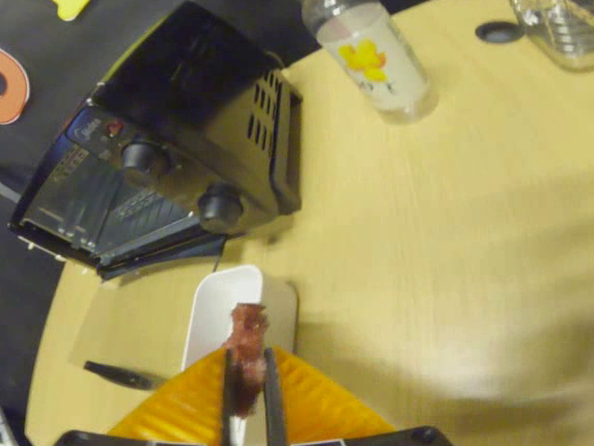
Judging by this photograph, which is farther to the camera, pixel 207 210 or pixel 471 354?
pixel 207 210

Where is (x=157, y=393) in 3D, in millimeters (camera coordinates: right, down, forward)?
(-46, 68, 94)

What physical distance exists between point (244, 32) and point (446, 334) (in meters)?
0.568

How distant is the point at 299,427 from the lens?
8.2cm

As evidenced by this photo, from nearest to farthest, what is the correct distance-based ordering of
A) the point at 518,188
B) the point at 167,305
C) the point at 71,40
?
1. the point at 518,188
2. the point at 167,305
3. the point at 71,40

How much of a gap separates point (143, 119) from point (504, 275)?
23.7cm

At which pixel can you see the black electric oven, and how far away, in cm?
(188, 123), 20.8 cm

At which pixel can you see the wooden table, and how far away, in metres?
(509, 206), 0.176 metres

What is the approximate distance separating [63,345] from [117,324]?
0.295 m

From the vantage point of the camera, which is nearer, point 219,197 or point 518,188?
point 518,188

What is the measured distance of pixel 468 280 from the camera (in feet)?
0.565

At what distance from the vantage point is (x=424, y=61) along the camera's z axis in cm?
29.3

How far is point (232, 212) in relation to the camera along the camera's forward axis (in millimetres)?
244

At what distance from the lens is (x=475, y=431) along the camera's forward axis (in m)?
0.117

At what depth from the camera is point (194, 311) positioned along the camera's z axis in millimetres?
234

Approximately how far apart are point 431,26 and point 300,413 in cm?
44.0

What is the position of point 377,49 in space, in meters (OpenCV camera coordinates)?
(0.062, -0.136, 0.199)

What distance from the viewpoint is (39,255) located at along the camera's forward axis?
842 mm

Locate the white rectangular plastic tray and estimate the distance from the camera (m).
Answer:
(219, 305), 0.248 m

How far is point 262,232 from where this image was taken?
0.998 ft
